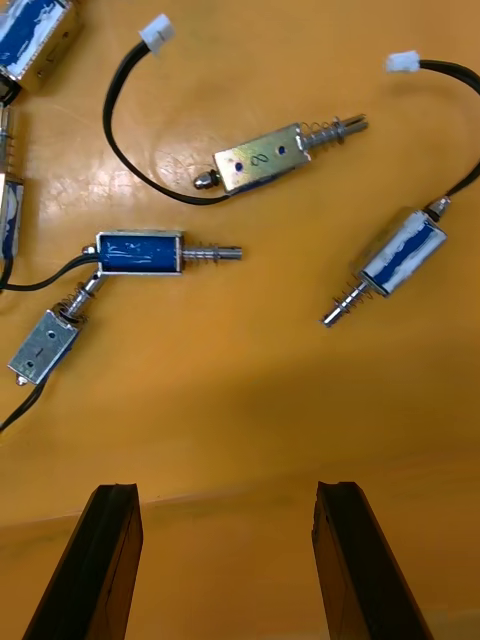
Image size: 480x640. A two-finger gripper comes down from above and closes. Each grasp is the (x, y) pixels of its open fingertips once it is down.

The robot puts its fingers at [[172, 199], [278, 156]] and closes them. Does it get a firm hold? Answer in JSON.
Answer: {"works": false, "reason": "finger_hits_object"}

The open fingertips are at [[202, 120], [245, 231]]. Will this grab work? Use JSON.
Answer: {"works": true}

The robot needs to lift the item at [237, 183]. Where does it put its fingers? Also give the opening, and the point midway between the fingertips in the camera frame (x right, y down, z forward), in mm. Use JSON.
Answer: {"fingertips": [[262, 103], [295, 208]], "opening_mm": 38, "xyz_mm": [18, -55, 141]}

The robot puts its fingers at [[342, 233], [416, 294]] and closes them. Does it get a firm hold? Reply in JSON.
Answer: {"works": true}

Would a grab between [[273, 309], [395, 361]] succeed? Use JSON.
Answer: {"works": false, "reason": "slips"}

